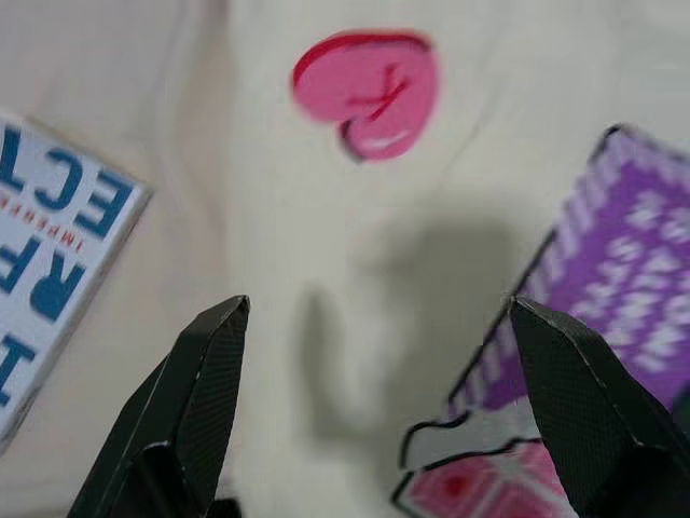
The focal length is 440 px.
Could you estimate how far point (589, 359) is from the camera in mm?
79

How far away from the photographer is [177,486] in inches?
2.75

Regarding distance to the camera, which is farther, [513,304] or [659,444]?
[513,304]

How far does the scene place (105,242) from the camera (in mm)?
255

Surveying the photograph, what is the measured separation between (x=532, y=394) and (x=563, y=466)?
18 millimetres

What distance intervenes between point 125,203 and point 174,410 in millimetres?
218

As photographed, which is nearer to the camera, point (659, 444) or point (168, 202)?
point (659, 444)

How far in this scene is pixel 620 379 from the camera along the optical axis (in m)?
0.076

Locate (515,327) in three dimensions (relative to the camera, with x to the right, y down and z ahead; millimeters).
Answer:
(44, 19, 112)

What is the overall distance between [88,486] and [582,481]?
0.268 ft

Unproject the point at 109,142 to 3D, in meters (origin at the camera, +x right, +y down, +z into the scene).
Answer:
(-0.141, -0.066, 0.260)

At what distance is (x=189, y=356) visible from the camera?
80 mm

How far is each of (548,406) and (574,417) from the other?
0.010m

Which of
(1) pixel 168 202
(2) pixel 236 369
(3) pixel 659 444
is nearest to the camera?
(3) pixel 659 444

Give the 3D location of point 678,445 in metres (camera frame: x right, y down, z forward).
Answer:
(0.050, 0.029, 0.065)

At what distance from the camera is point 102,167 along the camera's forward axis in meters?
0.261

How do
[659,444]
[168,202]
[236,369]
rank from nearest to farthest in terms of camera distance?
[659,444] < [236,369] < [168,202]

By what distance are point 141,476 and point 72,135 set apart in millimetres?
261

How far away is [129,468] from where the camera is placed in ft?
0.210

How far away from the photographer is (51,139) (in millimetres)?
266

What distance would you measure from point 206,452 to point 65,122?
26.3 cm

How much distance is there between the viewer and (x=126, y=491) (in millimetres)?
62
